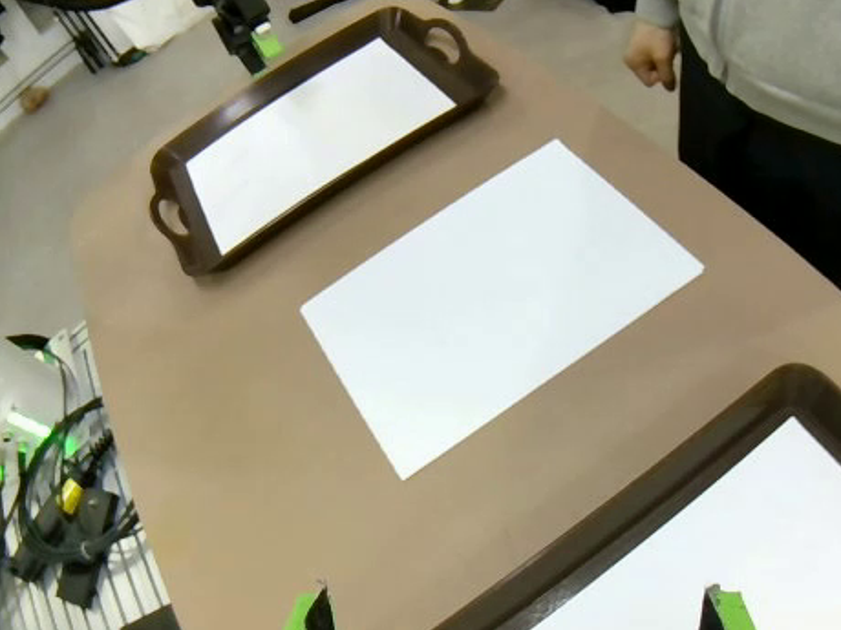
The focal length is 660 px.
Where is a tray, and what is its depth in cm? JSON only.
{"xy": [432, 44], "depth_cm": 73.0}
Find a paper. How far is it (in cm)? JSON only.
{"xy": [542, 263], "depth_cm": 55.4}
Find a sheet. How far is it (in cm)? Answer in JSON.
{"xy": [372, 99], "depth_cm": 70.0}
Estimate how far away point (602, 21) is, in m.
2.065
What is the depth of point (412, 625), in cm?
44.8
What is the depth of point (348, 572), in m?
0.474
